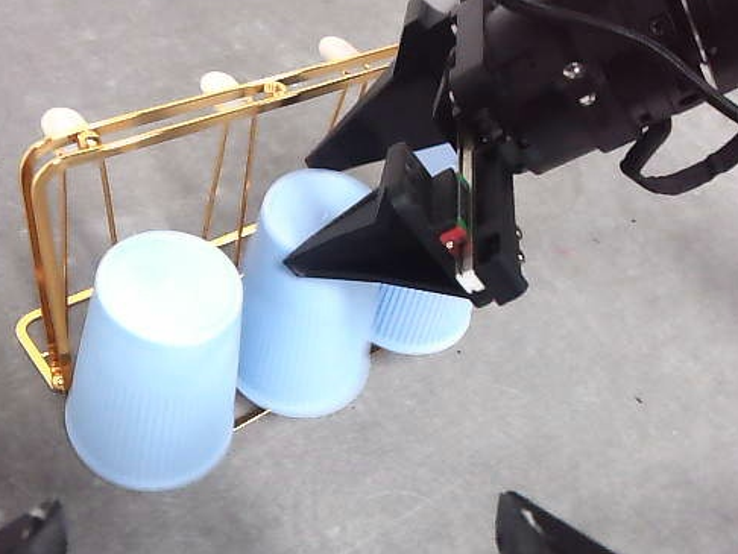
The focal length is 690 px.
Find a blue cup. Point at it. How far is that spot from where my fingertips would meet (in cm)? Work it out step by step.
Where the fingertips would meet: at (288, 517), depth ≈ 12.3 cm
Blue cup: at (152, 392), depth ≈ 27.1 cm
Forward = object depth - fingertip depth = 27.1 - 12.3 = 14.8 cm
Right of the fingertips ≈ -5.2 cm
Down from the fingertips ≈ -1.4 cm
Distance = √(forward² + right² + down²) = √(14.8² + (-5.2)² + (-1.4)²) = 15.7 cm
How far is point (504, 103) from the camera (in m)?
0.269
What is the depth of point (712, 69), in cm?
23.6
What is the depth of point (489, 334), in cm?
48.9
